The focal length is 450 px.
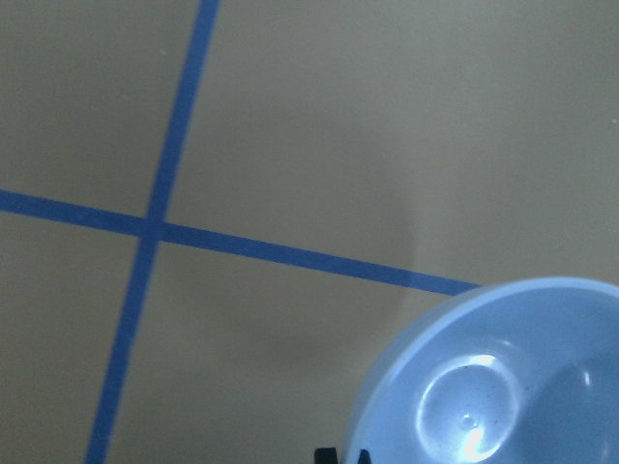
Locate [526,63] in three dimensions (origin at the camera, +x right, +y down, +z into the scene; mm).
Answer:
(134, -105, 276)

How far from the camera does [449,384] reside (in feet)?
0.66

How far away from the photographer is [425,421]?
7.85 inches

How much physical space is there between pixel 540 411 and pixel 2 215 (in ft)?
0.88

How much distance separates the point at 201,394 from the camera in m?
0.24

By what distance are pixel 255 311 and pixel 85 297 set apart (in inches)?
3.40

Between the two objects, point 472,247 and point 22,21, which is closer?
point 22,21

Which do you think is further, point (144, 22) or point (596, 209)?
point (596, 209)

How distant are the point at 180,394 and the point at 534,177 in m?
0.25

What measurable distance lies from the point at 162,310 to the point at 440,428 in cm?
14.7

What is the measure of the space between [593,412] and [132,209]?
0.762 feet

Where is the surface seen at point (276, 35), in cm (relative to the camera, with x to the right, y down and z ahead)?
(-1.8, -10.7, 24.1)

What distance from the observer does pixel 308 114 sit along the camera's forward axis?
0.810ft

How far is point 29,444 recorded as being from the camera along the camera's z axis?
0.732 feet

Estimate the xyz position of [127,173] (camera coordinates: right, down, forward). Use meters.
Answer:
(-0.092, -0.031, 0.227)

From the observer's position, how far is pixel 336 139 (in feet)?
0.82

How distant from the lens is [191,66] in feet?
0.76

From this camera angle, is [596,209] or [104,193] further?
[596,209]

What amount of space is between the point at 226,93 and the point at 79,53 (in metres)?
0.07

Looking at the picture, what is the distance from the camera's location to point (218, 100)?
0.23 meters

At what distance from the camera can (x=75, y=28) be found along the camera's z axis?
0.22m
